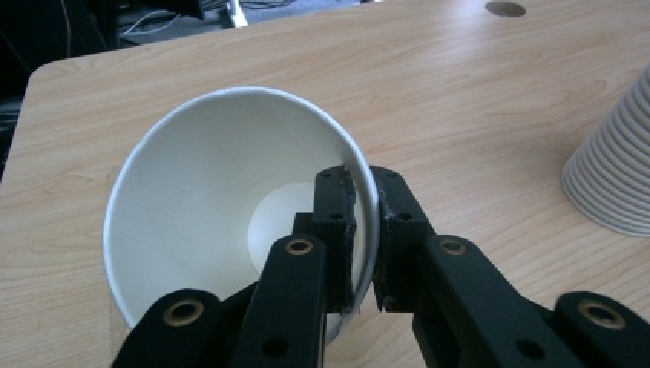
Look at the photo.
the surface at column 34, row 301 distance from the cup located at column 198, row 200 ... 13.6 centimetres
distance to the surface at column 114, row 315 minus distance to the surface at column 108, row 250 ... 8.9 centimetres
camera depth of the cup located at column 198, row 200 ... 14.9 centimetres
more distant: the surface at column 528, row 82 or the surface at column 426, row 250 ... the surface at column 528, row 82
